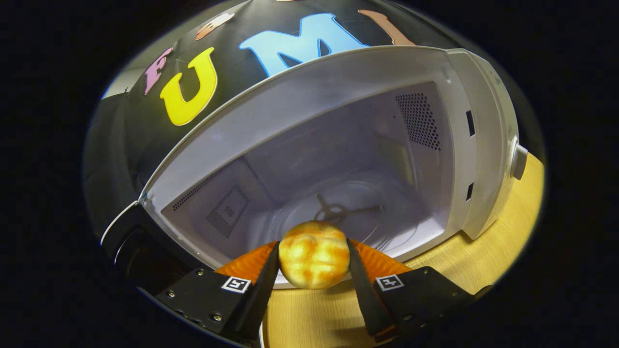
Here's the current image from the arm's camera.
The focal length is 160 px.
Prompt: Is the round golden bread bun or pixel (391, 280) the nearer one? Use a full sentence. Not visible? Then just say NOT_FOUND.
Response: Comparing the round golden bread bun with pixel (391, 280), the nearer to the camera is pixel (391, 280).

